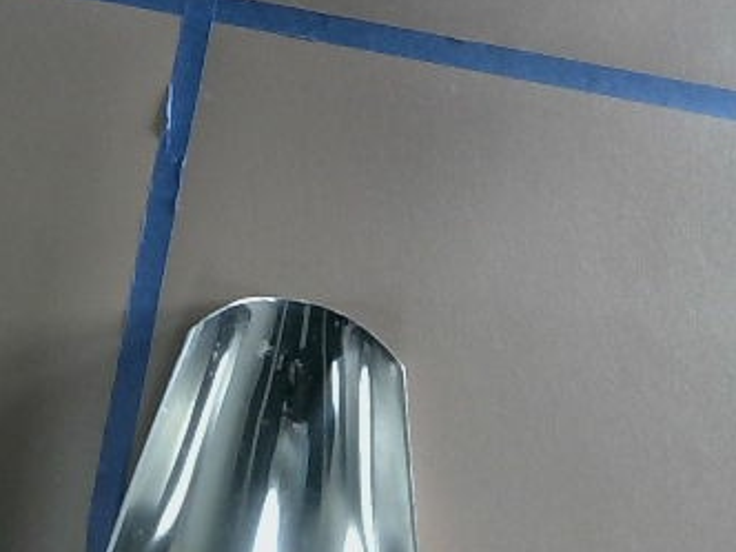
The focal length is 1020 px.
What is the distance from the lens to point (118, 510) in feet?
1.125

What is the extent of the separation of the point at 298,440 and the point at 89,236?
0.315 feet

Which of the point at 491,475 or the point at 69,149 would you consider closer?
the point at 69,149

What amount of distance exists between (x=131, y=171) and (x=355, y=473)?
0.402 feet

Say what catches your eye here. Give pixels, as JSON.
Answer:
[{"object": "metal scoop", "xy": [256, 544]}]

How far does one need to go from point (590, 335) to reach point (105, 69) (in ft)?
0.623

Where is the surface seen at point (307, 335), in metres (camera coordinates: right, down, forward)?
(-0.020, 0.019, 0.332)

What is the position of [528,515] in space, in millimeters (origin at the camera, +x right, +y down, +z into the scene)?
(54, 81, 366)

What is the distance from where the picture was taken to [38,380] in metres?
0.337

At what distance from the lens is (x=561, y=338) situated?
0.364 m

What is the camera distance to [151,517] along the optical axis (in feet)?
1.053

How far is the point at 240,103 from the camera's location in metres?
0.342

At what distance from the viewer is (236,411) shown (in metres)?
0.326

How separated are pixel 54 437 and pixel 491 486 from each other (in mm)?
149

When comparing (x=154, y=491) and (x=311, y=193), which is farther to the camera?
(x=311, y=193)

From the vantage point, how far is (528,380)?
363 mm

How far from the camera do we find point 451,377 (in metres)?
0.359
